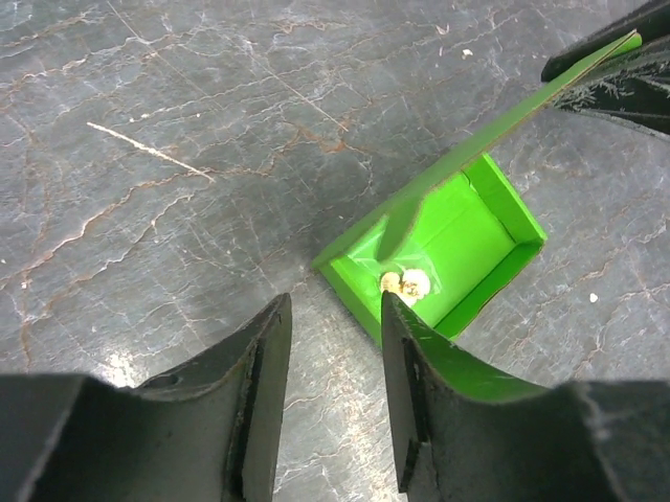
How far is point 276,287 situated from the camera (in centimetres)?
22.7

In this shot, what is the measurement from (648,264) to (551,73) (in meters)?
0.209

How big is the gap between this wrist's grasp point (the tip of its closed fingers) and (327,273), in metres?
0.081

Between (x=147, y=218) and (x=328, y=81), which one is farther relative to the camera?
(x=328, y=81)

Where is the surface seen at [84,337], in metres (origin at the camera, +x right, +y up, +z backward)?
(-0.123, -0.041, -0.194)

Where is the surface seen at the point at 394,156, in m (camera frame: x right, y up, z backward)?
(0.034, 0.062, -0.266)

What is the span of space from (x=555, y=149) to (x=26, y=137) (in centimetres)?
33.9

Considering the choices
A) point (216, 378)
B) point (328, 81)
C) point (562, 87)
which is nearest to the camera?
point (216, 378)

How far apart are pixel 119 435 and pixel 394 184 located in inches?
9.31

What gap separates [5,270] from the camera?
0.189m

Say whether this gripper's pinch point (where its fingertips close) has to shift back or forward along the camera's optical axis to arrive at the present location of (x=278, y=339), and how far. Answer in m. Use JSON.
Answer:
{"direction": "back", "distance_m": 0.034}

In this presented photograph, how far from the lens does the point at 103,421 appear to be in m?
0.037

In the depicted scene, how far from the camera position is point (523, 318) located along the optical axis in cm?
27.5

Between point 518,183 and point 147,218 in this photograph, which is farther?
point 518,183

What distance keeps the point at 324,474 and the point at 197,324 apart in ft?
0.341

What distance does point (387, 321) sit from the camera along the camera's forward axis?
12.8cm

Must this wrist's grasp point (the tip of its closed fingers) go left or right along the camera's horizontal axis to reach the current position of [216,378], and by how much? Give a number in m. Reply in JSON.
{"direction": "left", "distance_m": 0.022}

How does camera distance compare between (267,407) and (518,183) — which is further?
(518,183)

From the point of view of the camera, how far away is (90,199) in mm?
206

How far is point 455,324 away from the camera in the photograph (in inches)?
9.56

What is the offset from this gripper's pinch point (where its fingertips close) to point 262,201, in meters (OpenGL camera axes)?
(-0.043, 0.048, -0.084)

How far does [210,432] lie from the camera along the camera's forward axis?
5.7 centimetres

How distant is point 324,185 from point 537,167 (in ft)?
0.549

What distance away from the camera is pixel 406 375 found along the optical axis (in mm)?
93

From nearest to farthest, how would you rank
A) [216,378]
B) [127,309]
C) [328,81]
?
1. [216,378]
2. [127,309]
3. [328,81]

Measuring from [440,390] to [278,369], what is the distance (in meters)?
0.060

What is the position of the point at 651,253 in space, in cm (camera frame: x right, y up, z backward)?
(24.8, -0.1, -32.4)
